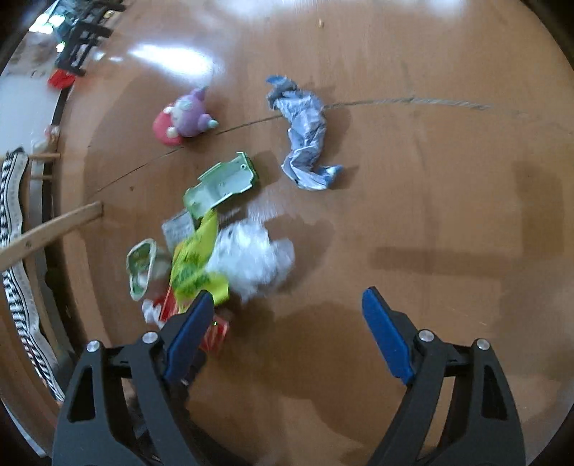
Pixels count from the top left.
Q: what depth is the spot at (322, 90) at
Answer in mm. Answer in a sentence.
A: It's about 167 millimeters away.
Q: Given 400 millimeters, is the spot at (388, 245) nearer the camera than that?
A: Yep.
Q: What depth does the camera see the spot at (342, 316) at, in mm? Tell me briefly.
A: 187 millimeters, roughly.
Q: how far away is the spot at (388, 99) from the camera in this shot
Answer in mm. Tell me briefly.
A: About 147 millimeters from the camera.
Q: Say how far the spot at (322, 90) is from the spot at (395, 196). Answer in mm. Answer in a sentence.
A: They're about 114 millimeters apart.
